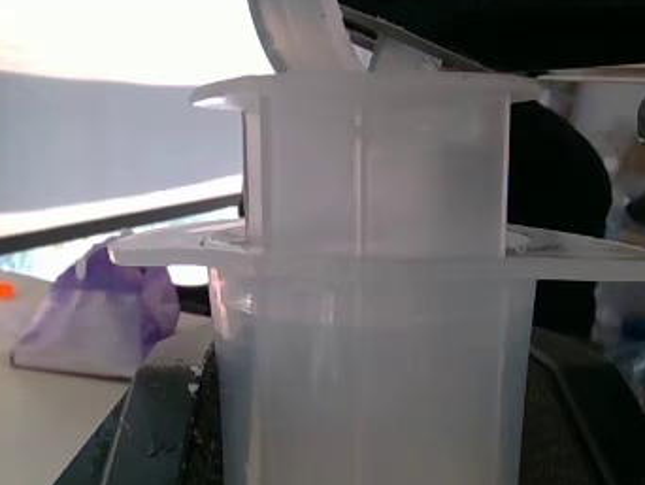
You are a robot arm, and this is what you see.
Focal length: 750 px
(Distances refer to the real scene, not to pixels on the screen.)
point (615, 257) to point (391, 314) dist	1 inch
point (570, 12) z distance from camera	3 inches
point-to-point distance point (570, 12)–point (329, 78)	1 inch
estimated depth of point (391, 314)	3 inches
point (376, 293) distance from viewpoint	3 inches
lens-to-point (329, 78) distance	3 inches
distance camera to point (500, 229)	3 inches
